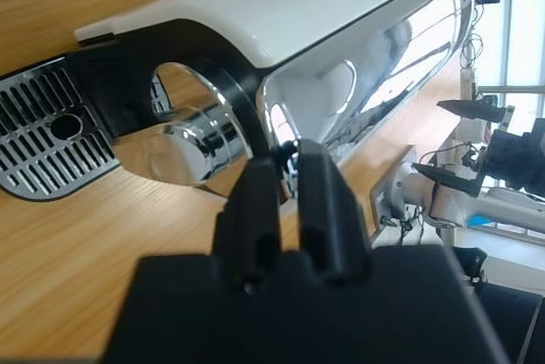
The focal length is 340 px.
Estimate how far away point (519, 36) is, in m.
2.397
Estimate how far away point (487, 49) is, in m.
2.569
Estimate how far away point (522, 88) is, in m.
2.542
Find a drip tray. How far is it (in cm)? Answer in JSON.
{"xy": [31, 130], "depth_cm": 22.0}
